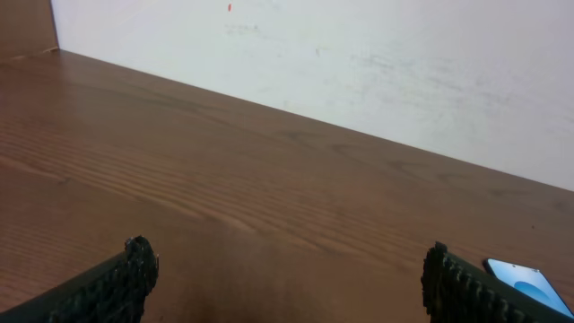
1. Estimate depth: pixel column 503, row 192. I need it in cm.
approximately 54.8 cm
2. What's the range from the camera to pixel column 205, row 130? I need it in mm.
approximately 483 mm
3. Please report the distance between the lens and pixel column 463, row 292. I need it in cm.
approximately 7.8 cm
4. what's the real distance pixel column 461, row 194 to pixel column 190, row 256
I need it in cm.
approximately 45.4 cm
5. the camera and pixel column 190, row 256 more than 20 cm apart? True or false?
true
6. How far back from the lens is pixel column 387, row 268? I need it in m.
approximately 0.326 m
